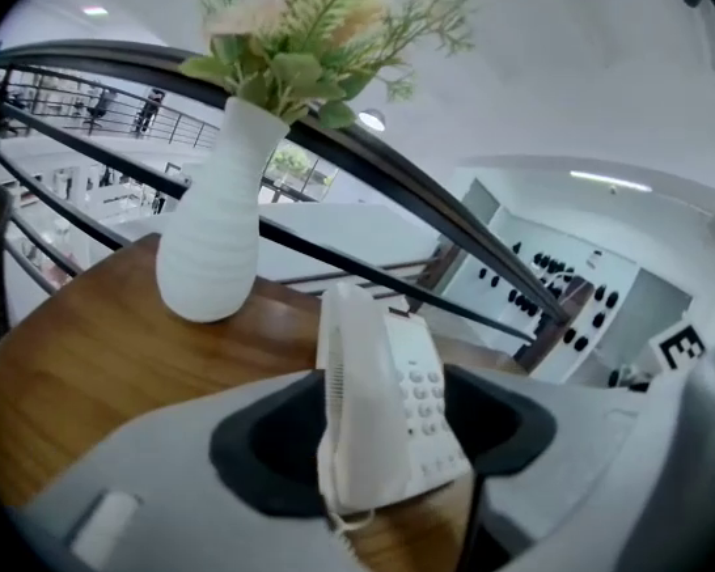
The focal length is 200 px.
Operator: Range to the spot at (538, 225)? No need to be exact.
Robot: 373 cm.
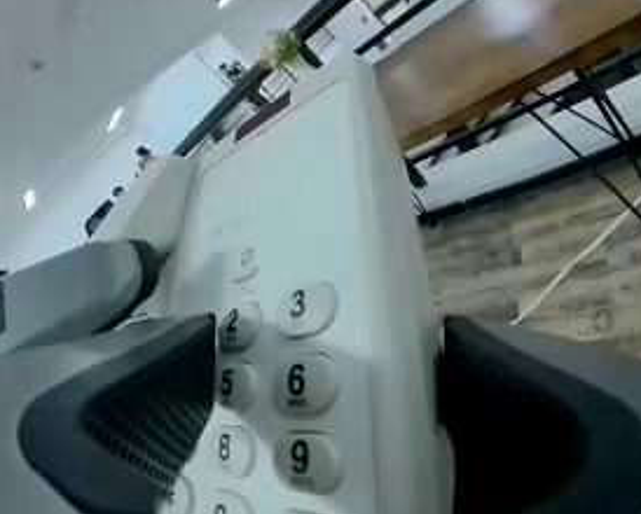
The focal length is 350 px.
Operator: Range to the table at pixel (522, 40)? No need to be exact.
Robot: 66 cm.
